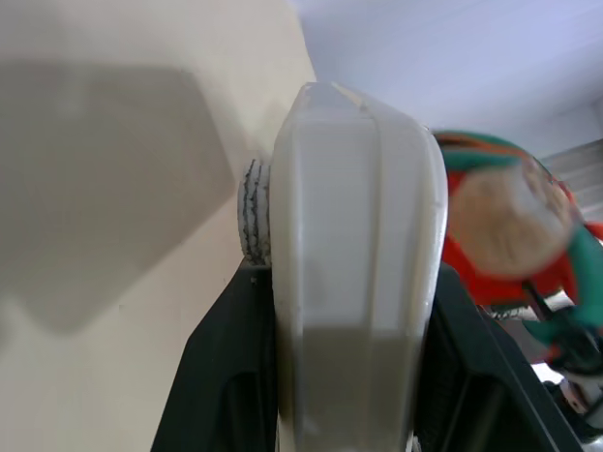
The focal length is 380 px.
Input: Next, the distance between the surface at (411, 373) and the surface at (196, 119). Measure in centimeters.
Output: 17.5
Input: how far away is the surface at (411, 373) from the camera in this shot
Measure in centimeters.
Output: 6.4
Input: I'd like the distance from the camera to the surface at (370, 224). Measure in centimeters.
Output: 6.0
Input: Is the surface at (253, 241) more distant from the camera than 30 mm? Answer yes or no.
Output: Yes
